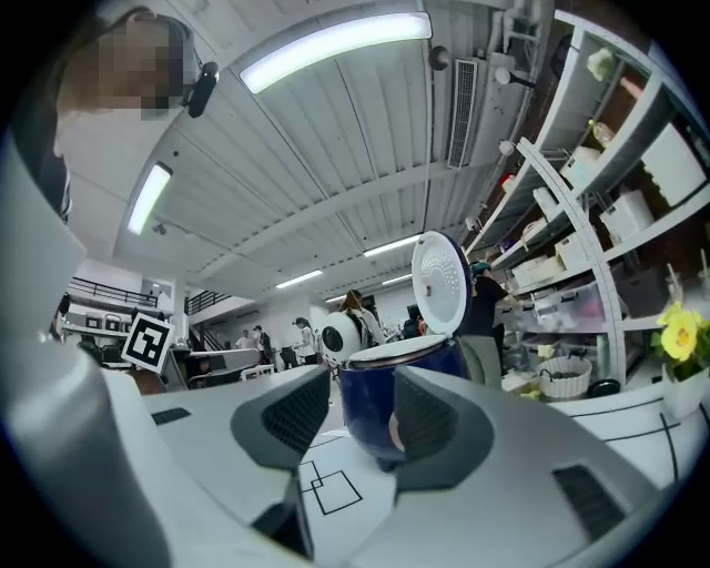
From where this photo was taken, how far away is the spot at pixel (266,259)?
It's roughly 317 centimetres from the lens.

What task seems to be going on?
Opening or closing a rice cooker.

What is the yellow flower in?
The yellow flower is in a white pot.

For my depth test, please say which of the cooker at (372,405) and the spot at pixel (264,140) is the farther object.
I think the spot at pixel (264,140).

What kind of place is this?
It is a large indoor workspace with a white ceiling, long lights and storage shelves.

